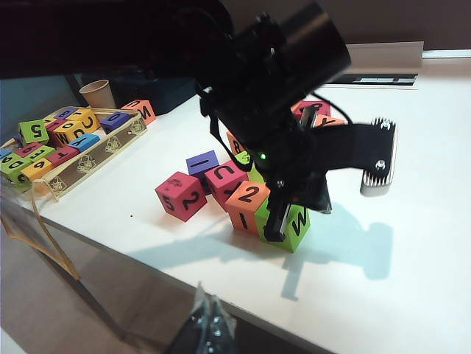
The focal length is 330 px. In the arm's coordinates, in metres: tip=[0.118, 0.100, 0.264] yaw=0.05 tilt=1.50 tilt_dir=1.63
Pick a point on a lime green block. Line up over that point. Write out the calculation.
Lime green block: pixel (298, 223)
Going straight down, the gripper lands: below the picture
Offset right in the picture ≈ 0.029 m
Offset up in the picture ≈ 0.247 m
Picture right, in the arm's axes = (cos(yaw), sin(yaw)) = (cos(0.05), sin(0.05)) = (0.999, 0.050)
Picture up, in the arm's axes = (-sin(yaw), cos(yaw)) = (-0.050, 0.999)
Move = offset right × picture right + offset up × picture up = 0.029 × (0.999, 0.050) + 0.247 × (-0.050, 0.999) = (0.017, 0.248) m
Goal = tip + move = (0.118, 0.100) + (0.017, 0.248) = (0.135, 0.348) m
Length of the move = √(0.017² + 0.248²) = 0.249 m
Lined up before the move (within 0.02 m)? 0.249 ≥ 0.02, so no
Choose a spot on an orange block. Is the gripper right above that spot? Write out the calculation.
Orange block: pixel (247, 198)
Going straight down, the gripper lands: below the picture
Offset right in the picture ≈ -0.031 m
Offset up in the picture ≈ 0.289 m
Picture right, in the arm's axes = (cos(yaw), sin(yaw)) = (cos(0.05), sin(0.05)) = (0.999, 0.050)
Picture up, in the arm's axes = (-sin(yaw), cos(yaw)) = (-0.050, 0.999)
Move = offset right × picture right + offset up × picture up = -0.031 × (0.999, 0.050) + 0.289 × (-0.050, 0.999) = (-0.045, 0.287) m
Goal = tip + move = (0.118, 0.100) + (-0.045, 0.287) = (0.073, 0.387) m
Length of the move = √((-0.045)² + 0.287²) = 0.291 m
Lined up (within 0.02 m)? 0.291 ≥ 0.02, so no
